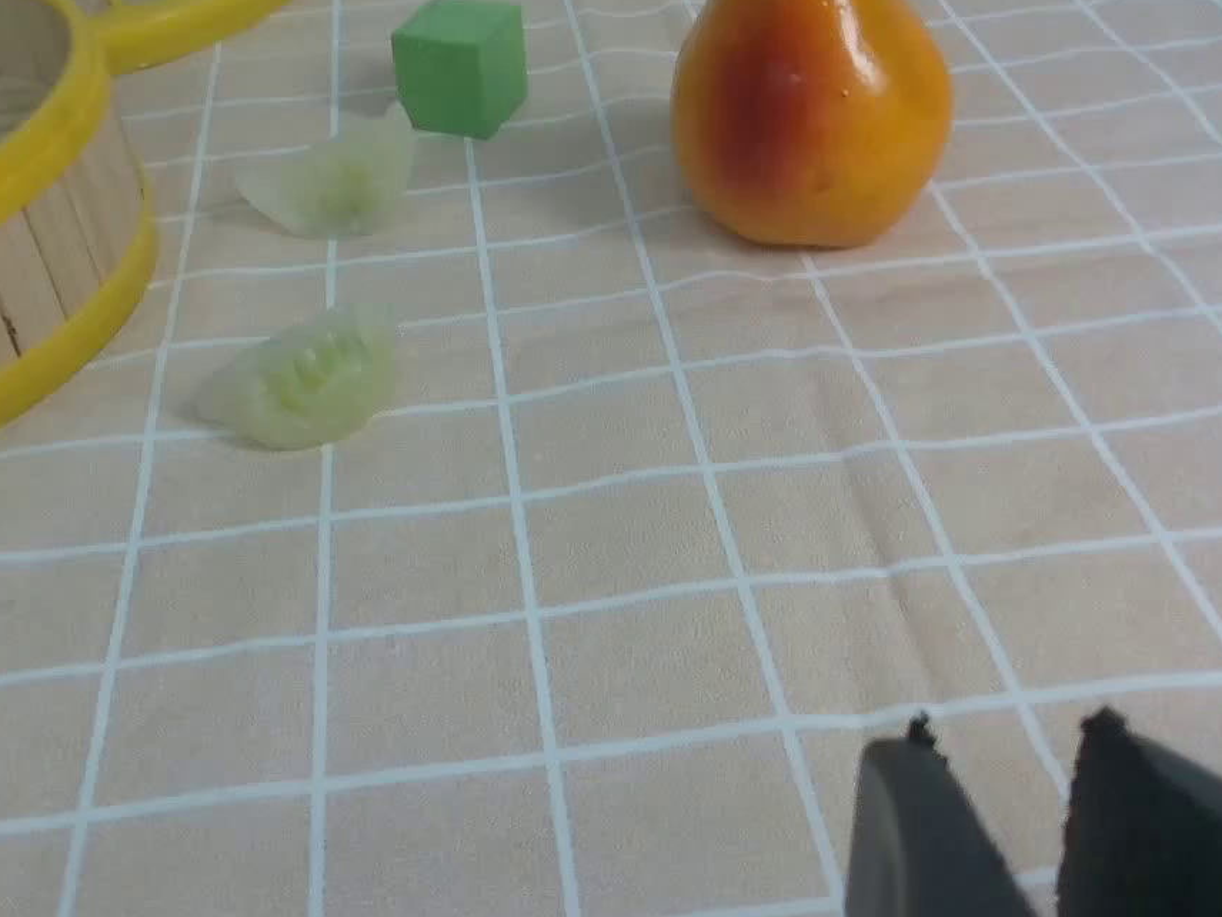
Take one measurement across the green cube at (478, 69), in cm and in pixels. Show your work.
Physical size ~ 4.9 cm
Endpoints: (394, 69), (527, 69)
Size in the image = 527 - 394 = 133 px
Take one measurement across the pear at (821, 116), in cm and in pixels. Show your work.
Physical size ~ 7.9 cm
Endpoints: (671, 116), (952, 116)
Size in the image = 952 - 671 = 281 px
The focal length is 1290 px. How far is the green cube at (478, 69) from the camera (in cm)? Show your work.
Distance = focal length * physical size / size in the image = 1290 * 4.9 / 133 = 47.5 cm
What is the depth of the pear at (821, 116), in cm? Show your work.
Distance = focal length * physical size / size in the image = 1290 * 7.9 / 281 = 36.3 cm
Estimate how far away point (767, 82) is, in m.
0.36
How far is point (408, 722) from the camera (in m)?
0.28
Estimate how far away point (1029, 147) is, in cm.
43.0
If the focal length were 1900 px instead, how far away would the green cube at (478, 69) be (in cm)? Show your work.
Distance = focal length * physical size / size in the image = 1900 * 4.9 / 133 = 70.0 cm
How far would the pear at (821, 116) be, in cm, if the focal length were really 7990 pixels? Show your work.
Distance = focal length * physical size / size in the image = 7990 * 7.9 / 281 = 224.6 cm
